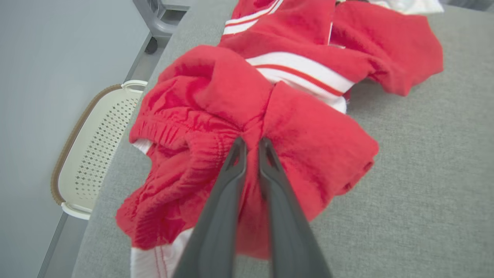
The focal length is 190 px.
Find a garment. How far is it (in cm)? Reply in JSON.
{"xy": [314, 45], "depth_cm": 14.0}
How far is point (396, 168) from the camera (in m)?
0.15
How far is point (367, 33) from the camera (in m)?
0.16
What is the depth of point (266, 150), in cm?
9.7
